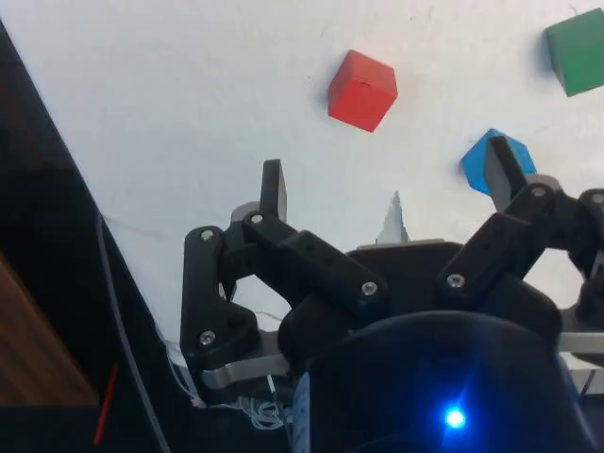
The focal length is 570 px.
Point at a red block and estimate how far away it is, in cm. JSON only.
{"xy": [363, 92], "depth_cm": 53.6}
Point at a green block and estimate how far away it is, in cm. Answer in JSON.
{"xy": [576, 40], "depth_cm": 51.1}
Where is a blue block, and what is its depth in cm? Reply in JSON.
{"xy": [473, 162], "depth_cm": 63.2}
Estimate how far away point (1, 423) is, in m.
1.144
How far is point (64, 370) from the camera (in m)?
1.079
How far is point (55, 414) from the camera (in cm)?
115.8
